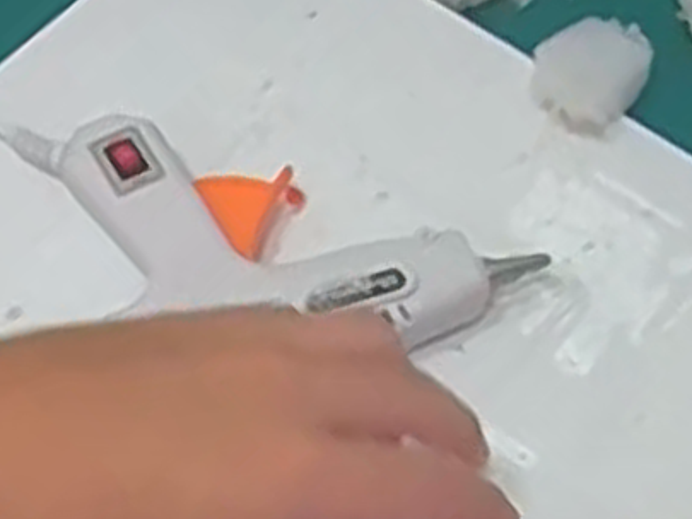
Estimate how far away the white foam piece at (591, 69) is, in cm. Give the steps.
Edge pixels: (531, 75), (649, 75)
Physical size ≈ 4.2 cm
Apparent size = 649 − 531 = 118 px
Focal length ≈ 1290 px
Distance from the camera = focal length × physical size / apparent size = 1290 × 4.2 / 118 = 45.9 cm
